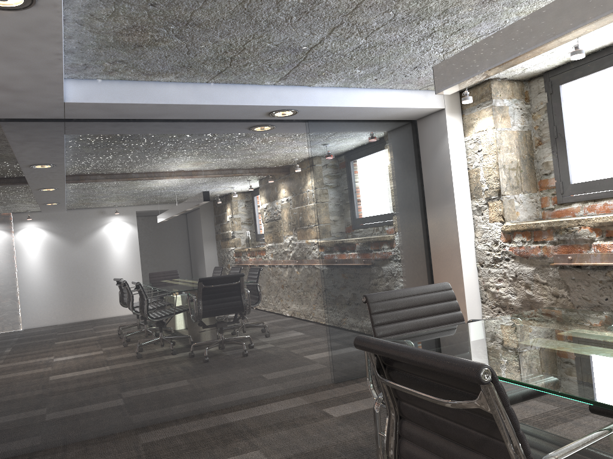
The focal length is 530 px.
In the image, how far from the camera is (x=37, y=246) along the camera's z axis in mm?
3258

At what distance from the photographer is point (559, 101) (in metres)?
3.78

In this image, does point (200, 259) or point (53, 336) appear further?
point (200, 259)

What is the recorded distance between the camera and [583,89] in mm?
3631

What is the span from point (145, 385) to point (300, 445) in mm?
1191

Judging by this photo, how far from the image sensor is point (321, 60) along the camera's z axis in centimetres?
313

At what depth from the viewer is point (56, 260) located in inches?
130

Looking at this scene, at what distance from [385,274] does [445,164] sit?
0.98 meters

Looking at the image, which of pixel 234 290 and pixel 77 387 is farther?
pixel 234 290

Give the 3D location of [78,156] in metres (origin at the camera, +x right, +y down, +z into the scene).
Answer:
(-1.46, -0.47, 3.38)

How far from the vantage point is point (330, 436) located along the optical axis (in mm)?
2950

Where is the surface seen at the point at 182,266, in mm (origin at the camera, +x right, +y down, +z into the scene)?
(-845, 255, 3613)

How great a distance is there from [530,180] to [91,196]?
3.12 m

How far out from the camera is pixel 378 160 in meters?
4.28

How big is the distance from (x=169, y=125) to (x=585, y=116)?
9.34 feet

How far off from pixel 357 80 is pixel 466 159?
3.76 ft

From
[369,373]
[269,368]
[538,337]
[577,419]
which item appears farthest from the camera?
[269,368]

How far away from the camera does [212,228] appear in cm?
371

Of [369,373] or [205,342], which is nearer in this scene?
[369,373]

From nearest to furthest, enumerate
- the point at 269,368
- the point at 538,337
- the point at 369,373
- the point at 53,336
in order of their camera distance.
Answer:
the point at 538,337
the point at 369,373
the point at 53,336
the point at 269,368

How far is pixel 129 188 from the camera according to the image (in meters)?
3.50

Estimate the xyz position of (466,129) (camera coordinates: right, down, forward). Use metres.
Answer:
(1.25, -0.78, 4.14)

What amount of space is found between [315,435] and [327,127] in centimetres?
225
